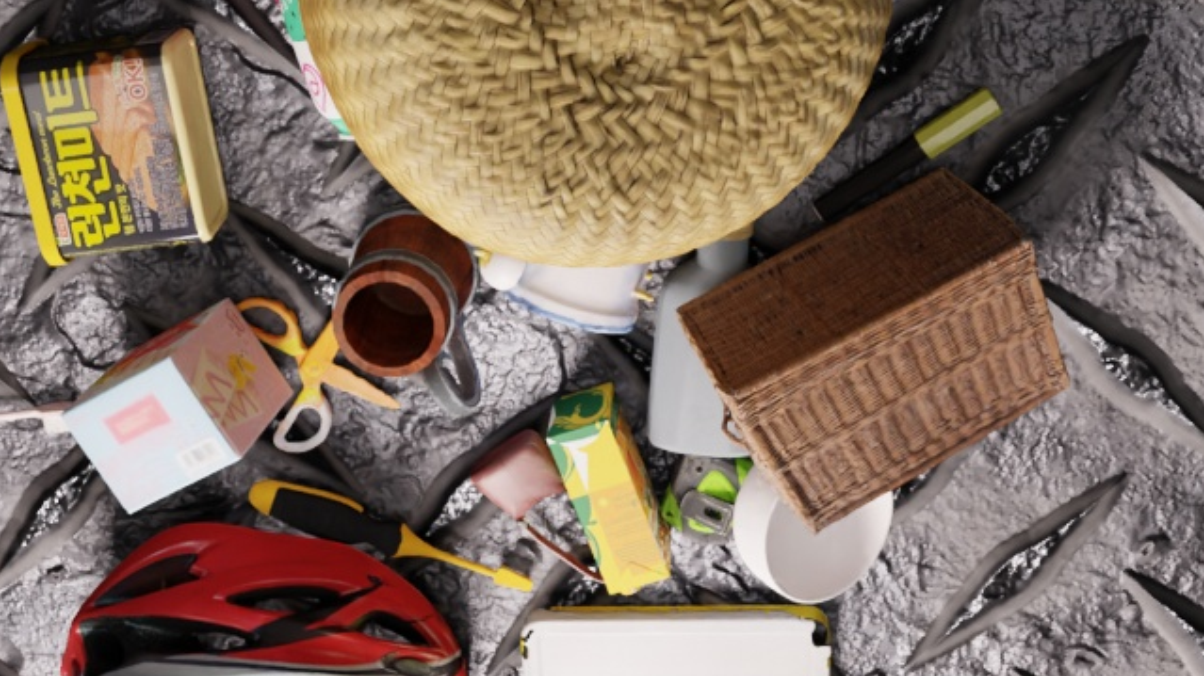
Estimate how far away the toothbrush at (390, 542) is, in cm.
114.3
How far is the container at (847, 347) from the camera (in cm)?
99.7
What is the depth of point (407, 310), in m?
1.002
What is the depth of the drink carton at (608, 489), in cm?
110.1
